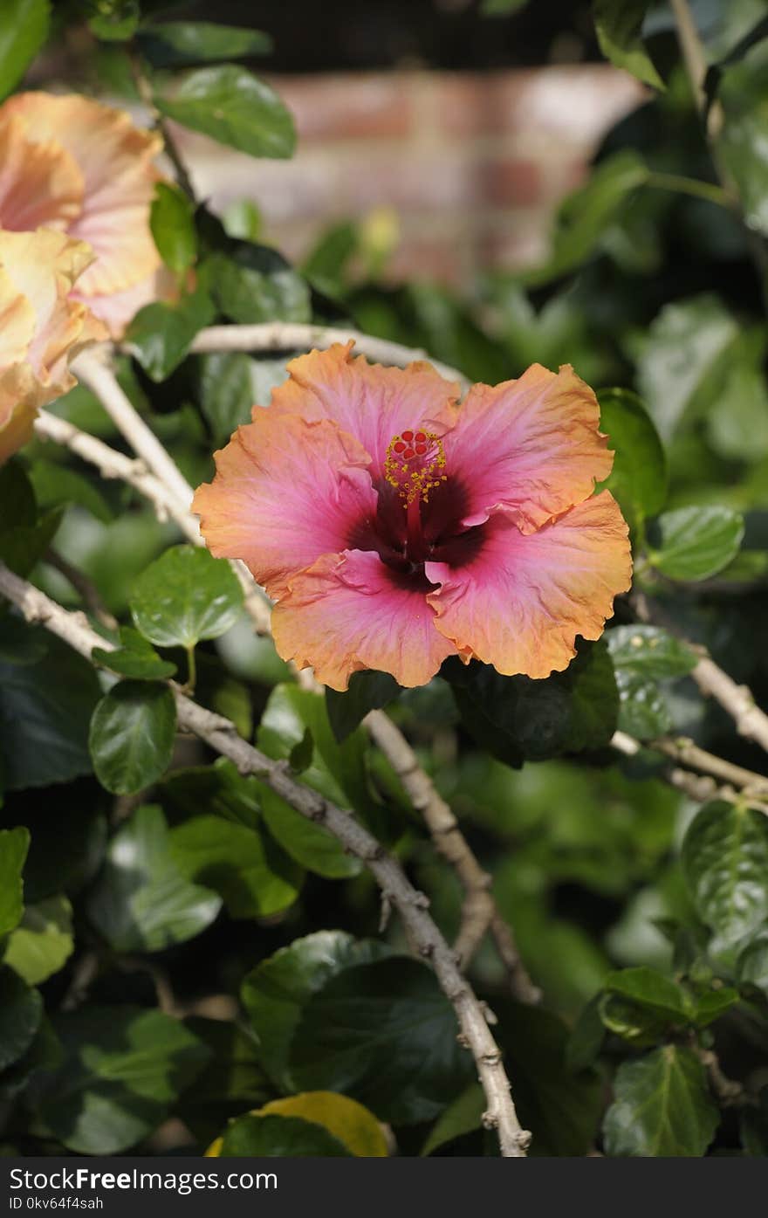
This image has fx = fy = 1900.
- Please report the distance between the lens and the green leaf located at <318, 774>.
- approx. 73.0 centimeters
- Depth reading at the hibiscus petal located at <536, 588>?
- approx. 60.8 centimeters
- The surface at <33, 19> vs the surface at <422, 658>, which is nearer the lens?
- the surface at <422, 658>
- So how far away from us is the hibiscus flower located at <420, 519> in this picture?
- approx. 64.9 centimeters
